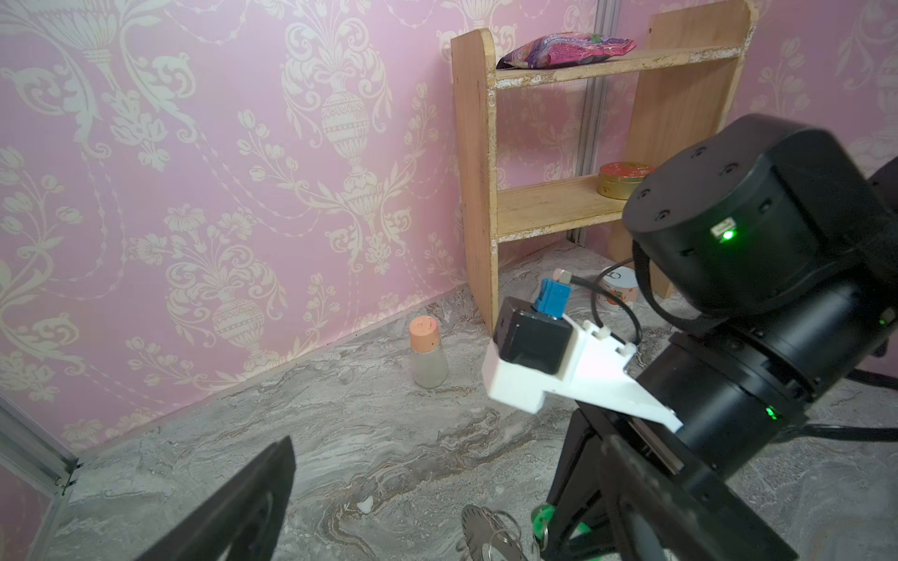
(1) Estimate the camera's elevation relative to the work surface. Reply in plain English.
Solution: It's 45.1 cm up.
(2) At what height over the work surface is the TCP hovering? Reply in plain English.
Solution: The drop is 35.8 cm.
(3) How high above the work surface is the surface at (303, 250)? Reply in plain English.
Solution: It's 19.9 cm up.
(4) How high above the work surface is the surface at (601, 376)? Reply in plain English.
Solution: It's 32.2 cm up.
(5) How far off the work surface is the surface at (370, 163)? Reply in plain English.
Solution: It's 31.8 cm up.
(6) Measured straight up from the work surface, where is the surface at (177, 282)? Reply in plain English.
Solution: It's 21.3 cm up.
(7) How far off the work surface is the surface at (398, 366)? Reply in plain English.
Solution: Its height is 0.0 cm.
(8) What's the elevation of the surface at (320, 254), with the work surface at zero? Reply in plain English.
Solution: It's 18.2 cm up.
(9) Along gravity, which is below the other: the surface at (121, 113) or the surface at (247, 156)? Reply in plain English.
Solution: The surface at (247, 156) is lower.
